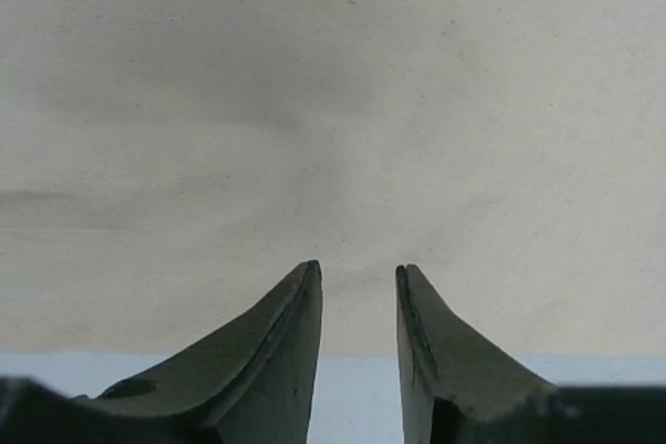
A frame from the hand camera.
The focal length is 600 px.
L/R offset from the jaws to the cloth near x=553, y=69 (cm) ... 6 right
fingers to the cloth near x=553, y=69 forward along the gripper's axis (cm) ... 8
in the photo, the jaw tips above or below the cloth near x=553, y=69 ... below
